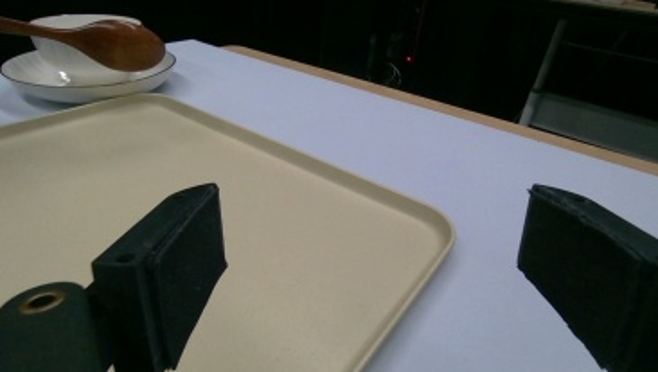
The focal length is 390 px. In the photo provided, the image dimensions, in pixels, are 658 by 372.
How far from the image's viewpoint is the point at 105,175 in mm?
315

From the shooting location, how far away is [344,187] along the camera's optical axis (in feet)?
1.07

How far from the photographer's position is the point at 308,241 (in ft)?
0.88

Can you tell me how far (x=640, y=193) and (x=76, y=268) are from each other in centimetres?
47.2

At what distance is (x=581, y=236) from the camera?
0.08 m

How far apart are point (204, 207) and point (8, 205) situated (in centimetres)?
27.7

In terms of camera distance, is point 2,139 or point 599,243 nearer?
point 599,243

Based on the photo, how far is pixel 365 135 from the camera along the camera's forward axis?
423 millimetres

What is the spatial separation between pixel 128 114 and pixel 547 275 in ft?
1.39

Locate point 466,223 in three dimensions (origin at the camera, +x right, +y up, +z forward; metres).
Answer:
(0.108, -0.030, 0.304)

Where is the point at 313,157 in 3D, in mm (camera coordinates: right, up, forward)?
(-13, 25, 344)

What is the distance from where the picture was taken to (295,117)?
0.45 metres

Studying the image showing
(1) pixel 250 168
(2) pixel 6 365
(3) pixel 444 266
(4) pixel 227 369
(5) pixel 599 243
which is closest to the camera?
(2) pixel 6 365

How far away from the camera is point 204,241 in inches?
3.36

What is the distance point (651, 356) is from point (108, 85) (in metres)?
0.48

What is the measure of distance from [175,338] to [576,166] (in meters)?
0.44

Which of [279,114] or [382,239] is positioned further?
[279,114]

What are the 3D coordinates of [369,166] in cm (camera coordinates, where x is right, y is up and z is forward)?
(3.9, 1.9, 37.1)

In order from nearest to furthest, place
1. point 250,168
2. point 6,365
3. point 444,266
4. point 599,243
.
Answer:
point 6,365 → point 599,243 → point 444,266 → point 250,168

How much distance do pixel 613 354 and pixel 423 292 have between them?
0.17 meters

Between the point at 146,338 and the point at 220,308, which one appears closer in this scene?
the point at 146,338

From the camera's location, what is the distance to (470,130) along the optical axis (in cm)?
45.6

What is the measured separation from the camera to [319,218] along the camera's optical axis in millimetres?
291
